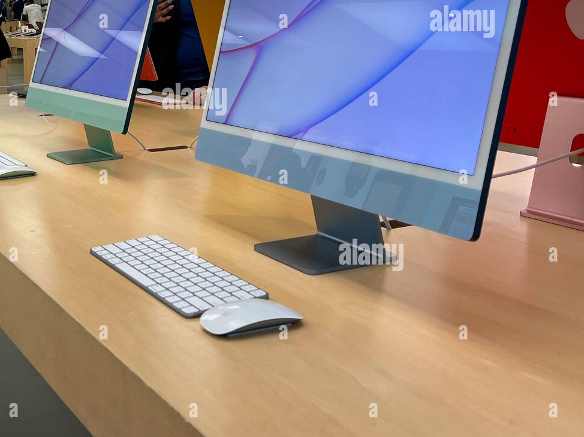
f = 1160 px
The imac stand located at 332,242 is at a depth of 145 centimetres.
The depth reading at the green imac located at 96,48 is 201 centimetres.
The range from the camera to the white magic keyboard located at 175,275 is 135 centimetres.
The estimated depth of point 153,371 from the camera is 113 centimetres.
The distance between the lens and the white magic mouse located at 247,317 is 121 centimetres.
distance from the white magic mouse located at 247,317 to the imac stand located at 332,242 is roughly 28 centimetres
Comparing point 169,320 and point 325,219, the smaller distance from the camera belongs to point 169,320.
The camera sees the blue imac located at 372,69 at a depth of 134 centimetres.
